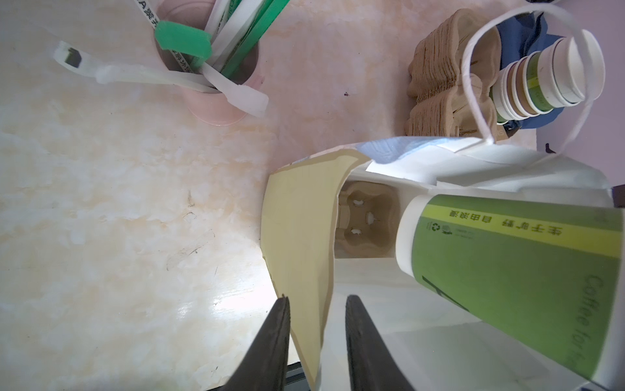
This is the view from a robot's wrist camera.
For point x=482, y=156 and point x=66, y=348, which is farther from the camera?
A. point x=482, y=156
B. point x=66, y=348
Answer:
B.
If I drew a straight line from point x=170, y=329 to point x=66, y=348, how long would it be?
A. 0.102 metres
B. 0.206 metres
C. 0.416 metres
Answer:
A.
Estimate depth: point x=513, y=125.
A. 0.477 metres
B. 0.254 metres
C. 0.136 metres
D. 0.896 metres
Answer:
A.
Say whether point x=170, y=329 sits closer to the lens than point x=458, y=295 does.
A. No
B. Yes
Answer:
A.
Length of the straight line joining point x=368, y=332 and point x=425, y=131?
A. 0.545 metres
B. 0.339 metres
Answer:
B.
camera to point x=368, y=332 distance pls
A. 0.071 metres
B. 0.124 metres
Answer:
A.
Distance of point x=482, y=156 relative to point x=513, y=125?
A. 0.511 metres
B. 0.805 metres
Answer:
A.
